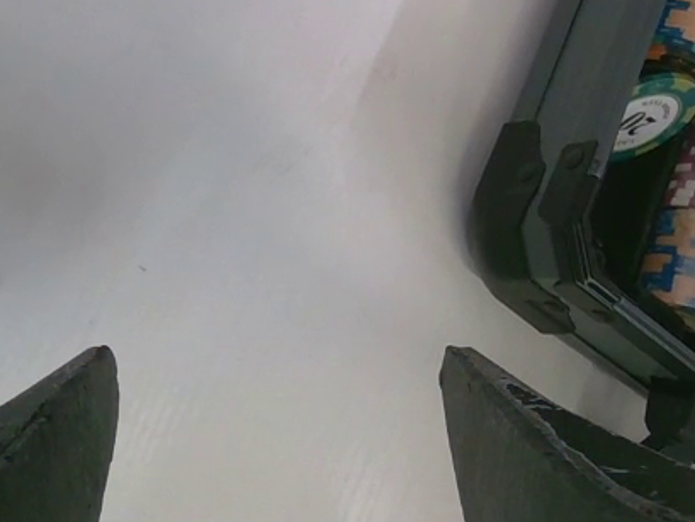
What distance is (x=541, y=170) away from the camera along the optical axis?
0.21m

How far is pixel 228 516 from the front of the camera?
0.19 metres

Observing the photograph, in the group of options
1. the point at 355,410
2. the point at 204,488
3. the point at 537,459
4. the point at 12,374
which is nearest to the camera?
the point at 537,459

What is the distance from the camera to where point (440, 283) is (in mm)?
233

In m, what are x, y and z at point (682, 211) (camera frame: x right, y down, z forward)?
(0.109, -0.016, 0.250)

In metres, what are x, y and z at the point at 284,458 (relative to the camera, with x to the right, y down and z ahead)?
(-0.018, 0.055, 0.202)

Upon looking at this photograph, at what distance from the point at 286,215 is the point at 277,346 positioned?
0.04 metres

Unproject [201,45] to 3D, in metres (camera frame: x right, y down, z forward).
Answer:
(-0.038, -0.056, 0.188)

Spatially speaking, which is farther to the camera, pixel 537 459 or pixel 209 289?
pixel 209 289

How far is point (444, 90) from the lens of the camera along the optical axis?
23.4 cm

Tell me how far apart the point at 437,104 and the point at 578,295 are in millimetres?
73

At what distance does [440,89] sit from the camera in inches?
9.16

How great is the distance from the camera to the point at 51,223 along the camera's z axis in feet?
0.55

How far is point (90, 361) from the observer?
5.14 inches

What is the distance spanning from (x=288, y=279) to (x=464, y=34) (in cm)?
10.1

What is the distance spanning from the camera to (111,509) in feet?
0.57

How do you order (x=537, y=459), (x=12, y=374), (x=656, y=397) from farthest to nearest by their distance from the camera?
(x=656, y=397) > (x=12, y=374) > (x=537, y=459)

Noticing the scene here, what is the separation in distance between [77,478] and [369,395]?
0.12 meters

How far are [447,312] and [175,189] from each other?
98mm

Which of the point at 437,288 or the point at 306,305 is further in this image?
the point at 437,288

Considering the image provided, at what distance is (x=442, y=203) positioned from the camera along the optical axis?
0.23 meters

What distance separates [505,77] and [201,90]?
4.33 inches

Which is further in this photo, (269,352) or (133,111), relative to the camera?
(269,352)
